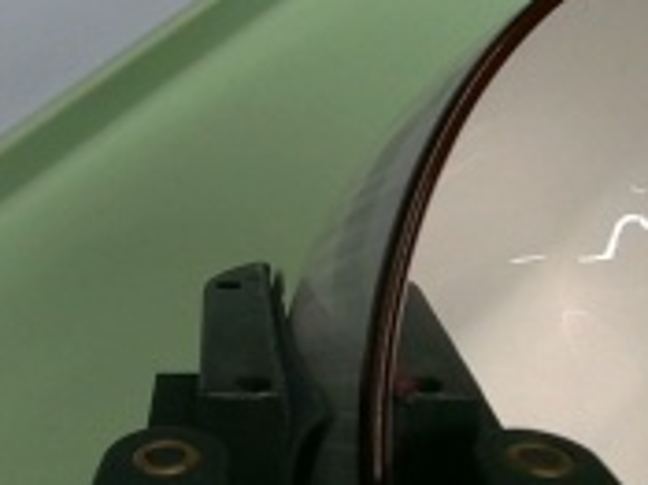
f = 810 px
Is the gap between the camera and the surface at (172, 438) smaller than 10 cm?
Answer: yes
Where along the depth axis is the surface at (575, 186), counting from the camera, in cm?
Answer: 18.2 cm from the camera.
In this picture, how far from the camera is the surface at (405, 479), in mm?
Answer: Estimated at 82 mm.
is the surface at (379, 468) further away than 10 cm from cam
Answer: no
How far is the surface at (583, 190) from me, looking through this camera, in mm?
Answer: 183 mm, roughly.
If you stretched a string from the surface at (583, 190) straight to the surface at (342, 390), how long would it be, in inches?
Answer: It comes to 4.5 in.
